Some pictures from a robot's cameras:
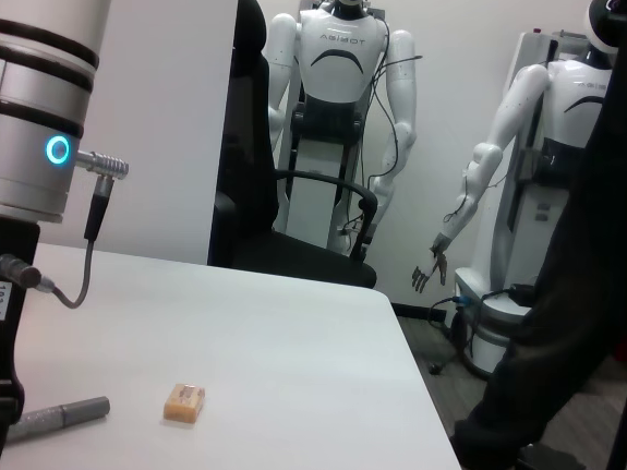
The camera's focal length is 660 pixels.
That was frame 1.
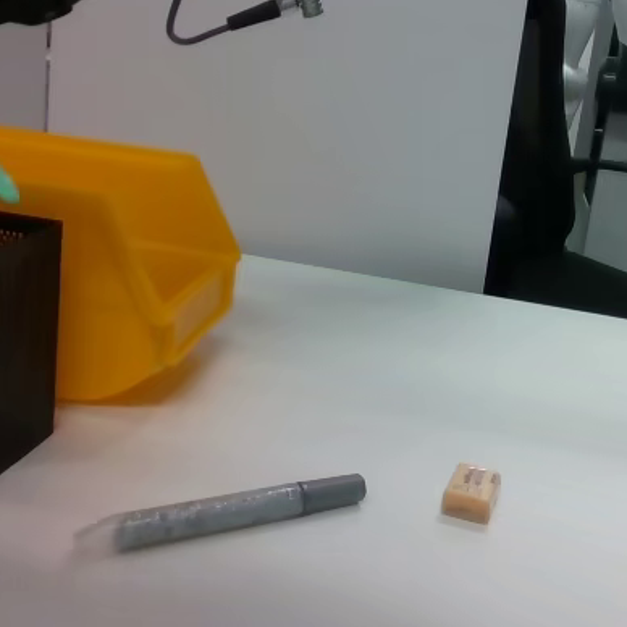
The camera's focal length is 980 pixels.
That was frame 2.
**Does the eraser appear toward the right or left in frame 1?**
left

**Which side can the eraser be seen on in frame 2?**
right

